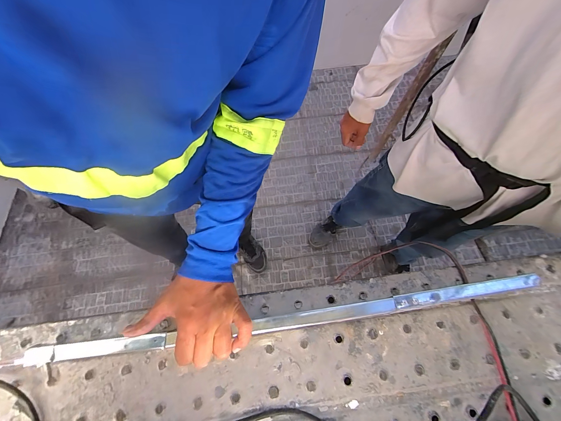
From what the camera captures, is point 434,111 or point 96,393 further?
point 434,111

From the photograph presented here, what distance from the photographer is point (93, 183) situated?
0.836 ft

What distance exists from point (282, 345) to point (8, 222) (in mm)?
1847

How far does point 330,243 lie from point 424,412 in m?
1.024

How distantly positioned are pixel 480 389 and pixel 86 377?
52.9cm

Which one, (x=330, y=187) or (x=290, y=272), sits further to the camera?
(x=330, y=187)

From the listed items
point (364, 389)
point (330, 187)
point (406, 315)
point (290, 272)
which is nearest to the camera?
point (364, 389)

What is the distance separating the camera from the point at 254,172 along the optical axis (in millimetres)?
342

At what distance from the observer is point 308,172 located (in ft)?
4.927

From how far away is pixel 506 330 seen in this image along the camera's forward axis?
1.142 ft

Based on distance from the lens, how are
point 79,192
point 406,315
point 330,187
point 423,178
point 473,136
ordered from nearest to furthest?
1. point 79,192
2. point 406,315
3. point 473,136
4. point 423,178
5. point 330,187

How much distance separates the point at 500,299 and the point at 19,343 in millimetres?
715

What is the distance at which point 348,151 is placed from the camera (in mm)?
1553

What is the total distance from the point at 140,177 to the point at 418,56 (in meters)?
0.505

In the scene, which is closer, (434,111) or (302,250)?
(434,111)

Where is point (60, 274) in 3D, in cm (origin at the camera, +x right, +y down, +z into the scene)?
(-115.7, 33.9, 127.9)

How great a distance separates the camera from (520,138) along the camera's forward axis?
310mm

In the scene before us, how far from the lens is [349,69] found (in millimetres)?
1816

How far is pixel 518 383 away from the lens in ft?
1.069

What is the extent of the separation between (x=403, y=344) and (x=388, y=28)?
1.766ft

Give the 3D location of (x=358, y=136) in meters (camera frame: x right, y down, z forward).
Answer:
(0.194, -0.184, 0.607)

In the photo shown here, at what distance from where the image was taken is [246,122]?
1.011 feet

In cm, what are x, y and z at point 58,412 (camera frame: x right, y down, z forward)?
(-28.9, 26.4, 31.7)
